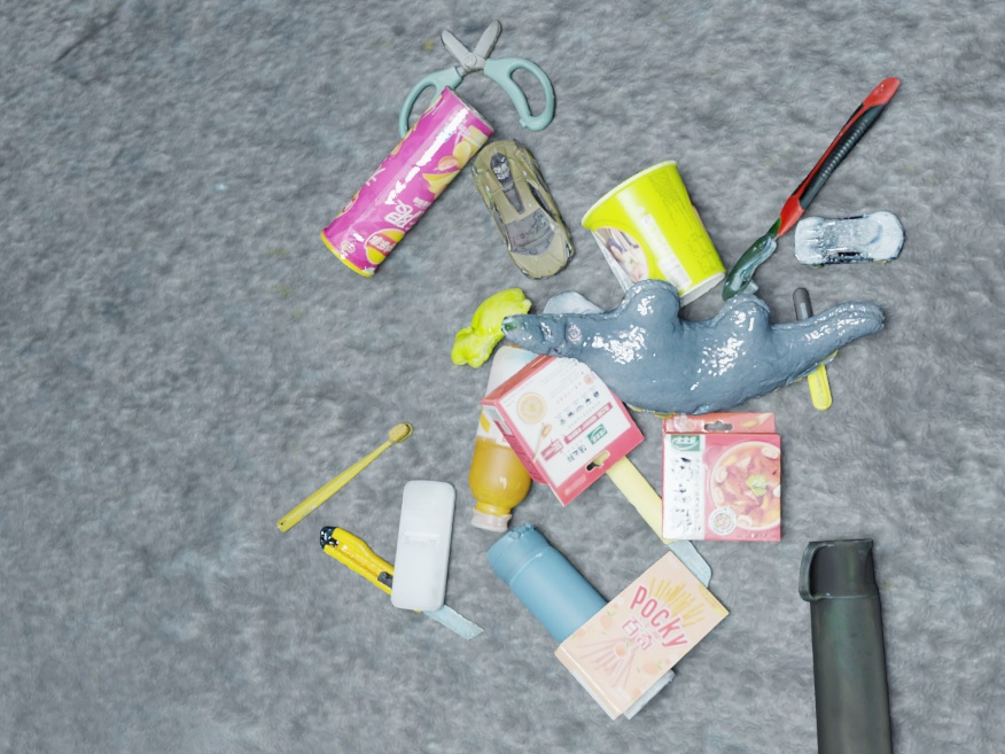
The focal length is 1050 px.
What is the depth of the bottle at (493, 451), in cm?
107.8
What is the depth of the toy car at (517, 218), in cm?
111.4
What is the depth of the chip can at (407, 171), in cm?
112.3
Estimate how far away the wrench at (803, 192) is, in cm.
103.4
